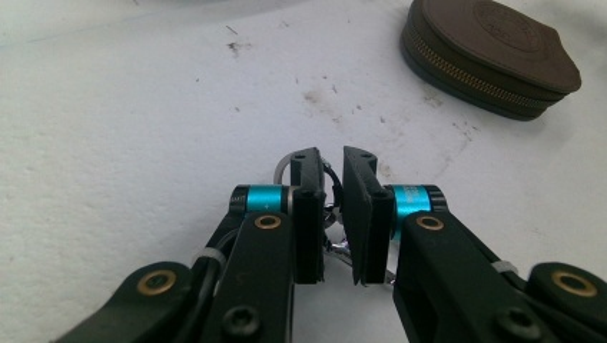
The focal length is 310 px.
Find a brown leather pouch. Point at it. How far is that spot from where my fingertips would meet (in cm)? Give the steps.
Where the fingertips would meet: at (330, 192), depth: about 11.4 cm
Brown leather pouch: at (494, 55), depth: about 17.4 cm
Ahead = object depth - fingertip depth = 17.4 - 11.4 = 6.0 cm
Right of the fingertips: about 9.8 cm
Down from the fingertips: about -7.3 cm
Distance = sqrt(ahead^2 + right^2 + down^2) = sqrt(6.0^2 + 9.8^2 + (-7.3)^2) = 13.6 cm
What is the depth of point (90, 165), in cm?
11.5
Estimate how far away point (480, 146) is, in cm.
17.5
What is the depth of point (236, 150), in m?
0.13
